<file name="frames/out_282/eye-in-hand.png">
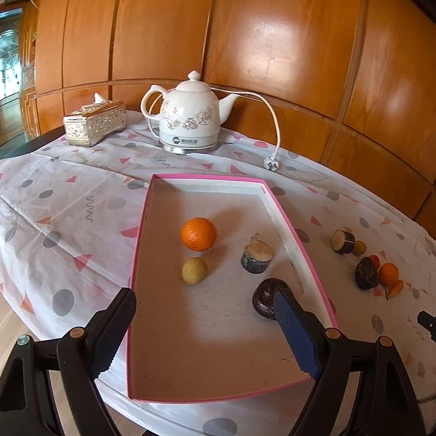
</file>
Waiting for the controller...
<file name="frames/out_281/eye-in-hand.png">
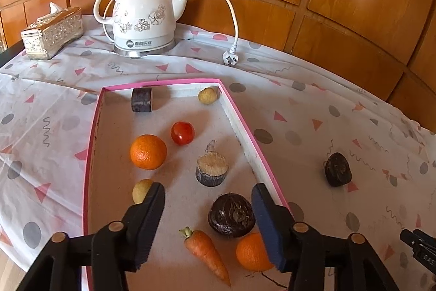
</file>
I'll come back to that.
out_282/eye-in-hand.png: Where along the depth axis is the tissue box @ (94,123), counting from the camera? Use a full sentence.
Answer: Relative to the camera, the tissue box @ (94,123) sits at a depth of 44.1 cm.
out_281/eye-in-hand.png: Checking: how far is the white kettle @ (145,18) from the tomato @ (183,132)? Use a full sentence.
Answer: Between the white kettle @ (145,18) and the tomato @ (183,132), the distance is 27.8 cm.
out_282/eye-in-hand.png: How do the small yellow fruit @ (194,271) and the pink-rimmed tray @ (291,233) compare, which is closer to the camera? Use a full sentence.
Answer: Looking at the small yellow fruit @ (194,271) and the pink-rimmed tray @ (291,233), the camera sits closer to the small yellow fruit.
